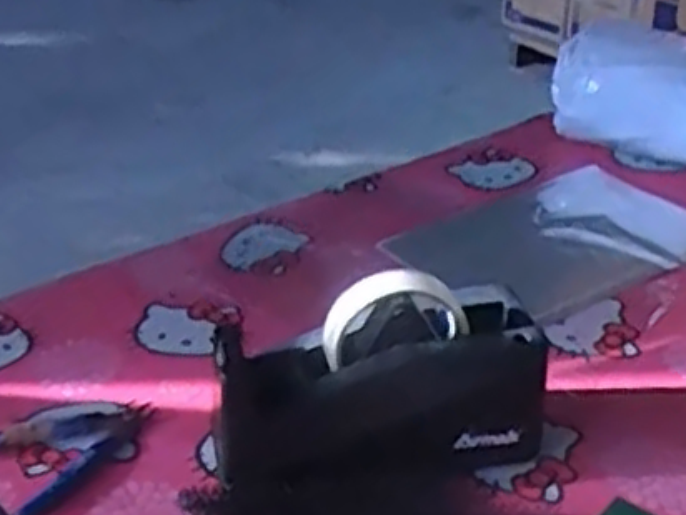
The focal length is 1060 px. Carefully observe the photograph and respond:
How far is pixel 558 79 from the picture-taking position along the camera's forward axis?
1103 mm

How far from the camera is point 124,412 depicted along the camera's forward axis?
723 mm

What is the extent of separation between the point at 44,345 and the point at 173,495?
210mm

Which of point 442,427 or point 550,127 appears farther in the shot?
point 550,127

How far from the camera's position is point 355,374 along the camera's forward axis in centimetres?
64.7

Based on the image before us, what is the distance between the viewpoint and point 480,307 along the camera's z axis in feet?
2.239

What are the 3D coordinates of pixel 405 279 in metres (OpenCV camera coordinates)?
(0.038, 0.013, 0.662)

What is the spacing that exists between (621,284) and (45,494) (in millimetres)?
485

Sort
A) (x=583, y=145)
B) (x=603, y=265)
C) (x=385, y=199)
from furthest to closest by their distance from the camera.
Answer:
1. (x=583, y=145)
2. (x=385, y=199)
3. (x=603, y=265)

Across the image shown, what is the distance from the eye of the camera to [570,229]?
94.3 centimetres

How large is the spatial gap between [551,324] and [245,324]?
23.3 cm

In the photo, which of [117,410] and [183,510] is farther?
[117,410]

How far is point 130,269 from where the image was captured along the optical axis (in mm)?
892

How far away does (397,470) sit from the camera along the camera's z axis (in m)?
0.658

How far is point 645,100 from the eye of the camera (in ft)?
3.509

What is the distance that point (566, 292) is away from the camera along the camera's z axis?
85.2cm

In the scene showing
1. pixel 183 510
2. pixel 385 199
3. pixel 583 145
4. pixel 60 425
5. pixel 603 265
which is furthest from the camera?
pixel 583 145

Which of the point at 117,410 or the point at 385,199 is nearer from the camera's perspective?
the point at 117,410

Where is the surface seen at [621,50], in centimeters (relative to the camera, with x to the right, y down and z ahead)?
(27.8, -20.7, 107.7)

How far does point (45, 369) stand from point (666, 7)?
852 millimetres

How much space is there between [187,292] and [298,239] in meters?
0.127

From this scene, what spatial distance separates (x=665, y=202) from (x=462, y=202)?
192mm

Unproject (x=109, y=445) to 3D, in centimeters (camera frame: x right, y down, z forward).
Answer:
(-15.4, 12.4, 69.3)
